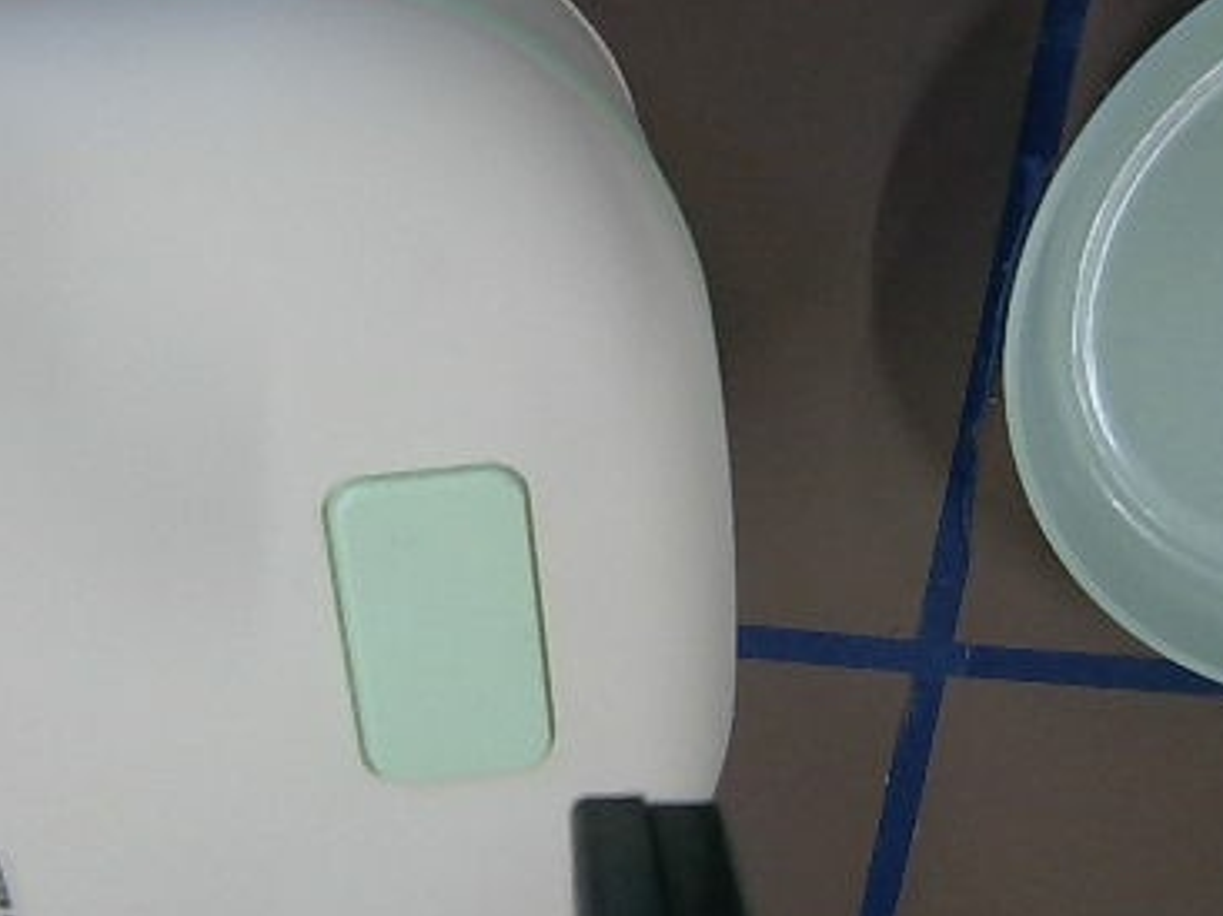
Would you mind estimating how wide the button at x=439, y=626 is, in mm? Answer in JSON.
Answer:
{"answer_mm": 26}
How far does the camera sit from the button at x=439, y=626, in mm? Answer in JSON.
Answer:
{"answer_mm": 197}
